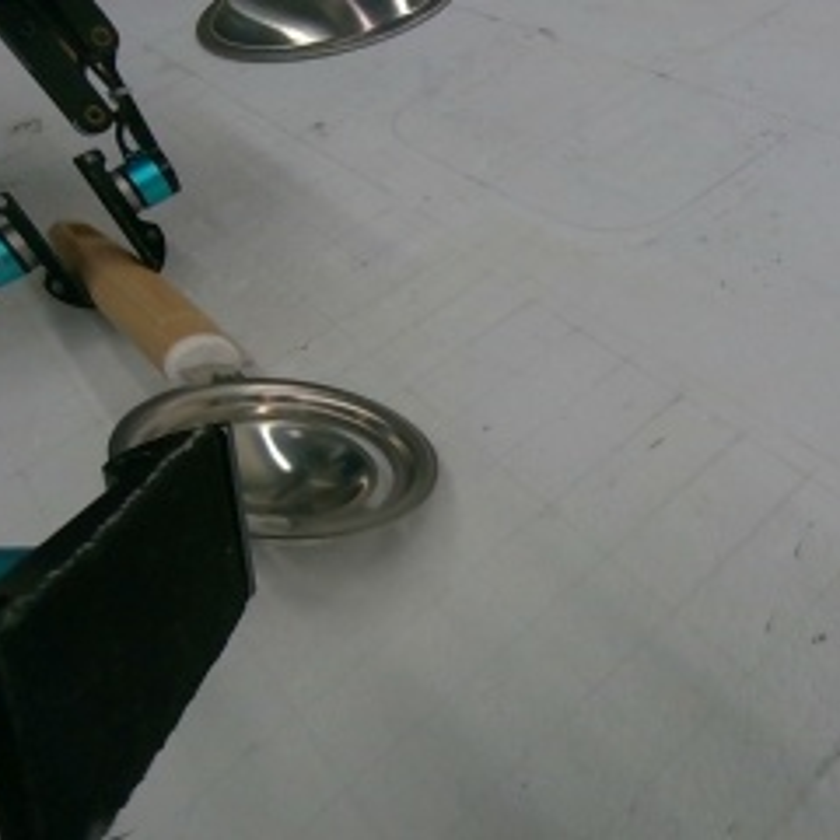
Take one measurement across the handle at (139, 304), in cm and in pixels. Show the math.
Real size ≈ 1.9 cm
Opposite edges: (117, 327), (164, 280)
Size in pixels = √((164 − 117)² + (327 − 280)²) = 66 px
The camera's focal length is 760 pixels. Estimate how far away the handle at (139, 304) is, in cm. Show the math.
Depth = focal length × real size / size in pixels = 760 × 1.9 / 66 = 21.9 cm
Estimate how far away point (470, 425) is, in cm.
20.2
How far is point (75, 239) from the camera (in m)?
0.244
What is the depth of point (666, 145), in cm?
28.0
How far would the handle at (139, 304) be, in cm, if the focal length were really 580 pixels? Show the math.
Depth = focal length × real size / size in pixels = 580 × 1.9 / 66 = 16.7 cm
